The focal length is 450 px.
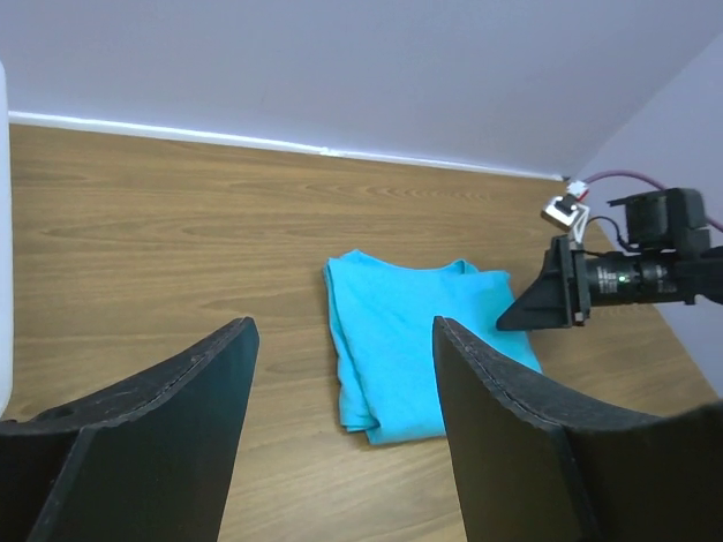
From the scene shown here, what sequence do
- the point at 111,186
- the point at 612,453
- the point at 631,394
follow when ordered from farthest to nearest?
1. the point at 631,394
2. the point at 111,186
3. the point at 612,453

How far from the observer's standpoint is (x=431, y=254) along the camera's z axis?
0.613 metres

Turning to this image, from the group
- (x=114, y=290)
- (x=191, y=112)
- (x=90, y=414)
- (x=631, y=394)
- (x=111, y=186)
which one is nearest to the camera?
(x=90, y=414)

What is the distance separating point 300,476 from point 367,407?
0.084 m

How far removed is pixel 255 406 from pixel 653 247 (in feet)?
1.445

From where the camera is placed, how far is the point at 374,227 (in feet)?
1.964

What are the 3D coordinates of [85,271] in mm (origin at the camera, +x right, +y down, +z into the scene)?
(-251, 1, 407)

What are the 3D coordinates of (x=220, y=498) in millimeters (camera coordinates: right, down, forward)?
(-36, 59, 115)

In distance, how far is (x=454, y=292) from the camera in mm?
555

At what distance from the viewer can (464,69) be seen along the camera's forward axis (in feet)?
2.056

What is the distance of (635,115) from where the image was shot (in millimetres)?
823

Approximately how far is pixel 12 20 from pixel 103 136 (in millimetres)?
123

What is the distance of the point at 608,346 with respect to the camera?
0.653 meters

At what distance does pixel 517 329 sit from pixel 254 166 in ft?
1.233

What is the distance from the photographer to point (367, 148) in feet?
2.267

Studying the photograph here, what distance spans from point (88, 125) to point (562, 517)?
0.595 meters

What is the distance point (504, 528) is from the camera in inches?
3.20

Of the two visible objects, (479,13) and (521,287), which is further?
(521,287)

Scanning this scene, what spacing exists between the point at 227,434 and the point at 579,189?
0.528 m

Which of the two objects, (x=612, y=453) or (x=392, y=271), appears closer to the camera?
(x=612, y=453)

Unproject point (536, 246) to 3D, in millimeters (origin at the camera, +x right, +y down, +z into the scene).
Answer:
(284, -40, 730)

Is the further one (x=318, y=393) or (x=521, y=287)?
(x=521, y=287)

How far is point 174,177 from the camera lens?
51.2 cm
